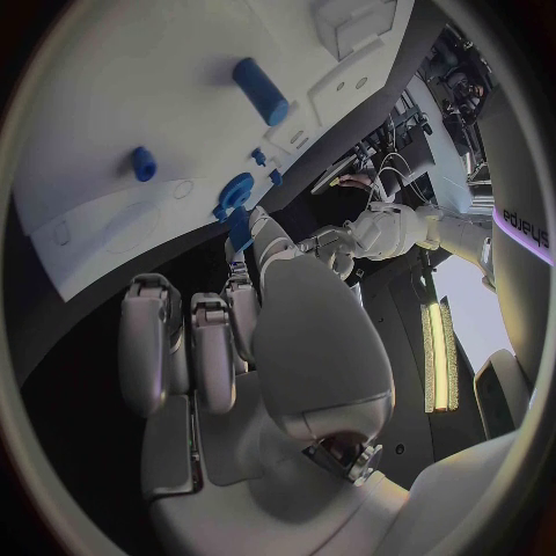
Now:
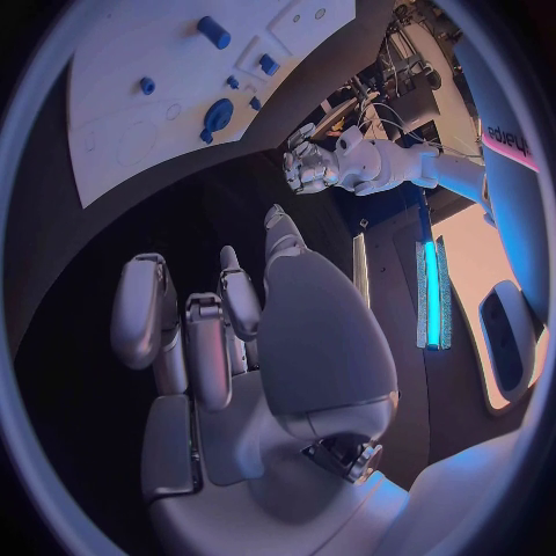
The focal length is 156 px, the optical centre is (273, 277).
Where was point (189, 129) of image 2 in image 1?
[201, 205]
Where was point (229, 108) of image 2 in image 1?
[250, 184]
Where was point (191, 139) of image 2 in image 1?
[202, 216]
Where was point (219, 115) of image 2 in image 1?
[239, 192]
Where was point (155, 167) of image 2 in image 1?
[157, 246]
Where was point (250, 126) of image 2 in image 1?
[263, 198]
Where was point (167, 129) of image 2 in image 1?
[174, 208]
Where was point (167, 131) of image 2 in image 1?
[174, 211]
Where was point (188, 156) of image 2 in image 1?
[196, 231]
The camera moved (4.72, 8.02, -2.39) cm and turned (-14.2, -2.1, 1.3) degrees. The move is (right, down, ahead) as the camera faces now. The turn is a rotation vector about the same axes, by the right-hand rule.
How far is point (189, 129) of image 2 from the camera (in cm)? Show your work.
Match in image 1: (201, 205)
Lens distortion: too large to triangulate
Estimated depth ≈ 19.7 cm
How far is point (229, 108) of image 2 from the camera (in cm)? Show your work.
Match in image 1: (250, 184)
Lens distortion: too large to triangulate
Estimated depth ≈ 20.9 cm
